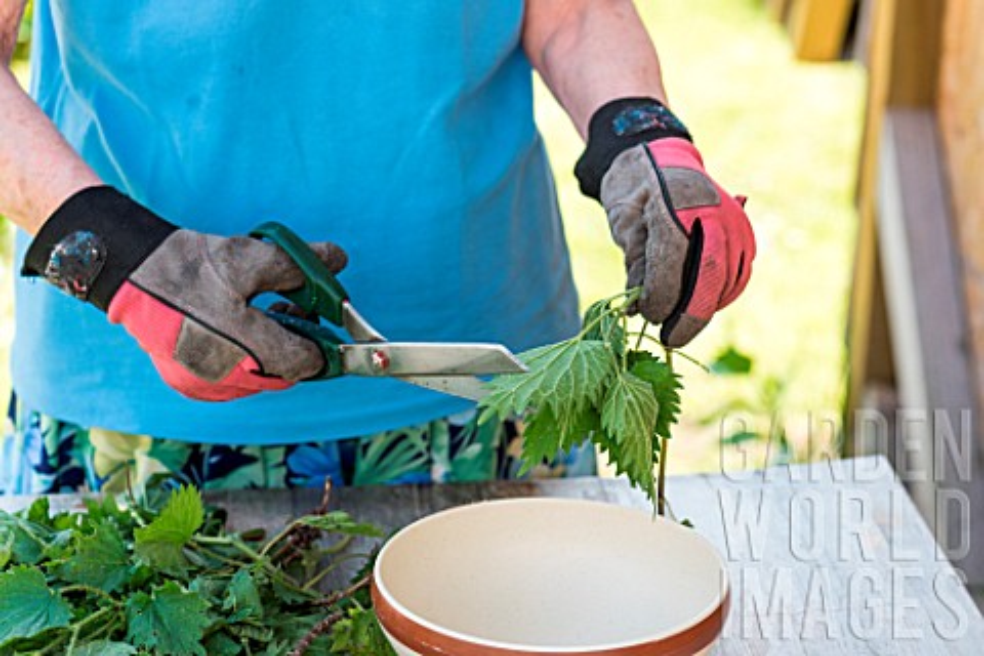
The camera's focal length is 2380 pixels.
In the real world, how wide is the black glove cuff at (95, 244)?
0.1 m.
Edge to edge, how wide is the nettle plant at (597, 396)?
0.1 m.
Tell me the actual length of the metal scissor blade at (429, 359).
0.1 m.
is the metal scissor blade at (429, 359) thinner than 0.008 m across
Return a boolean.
False
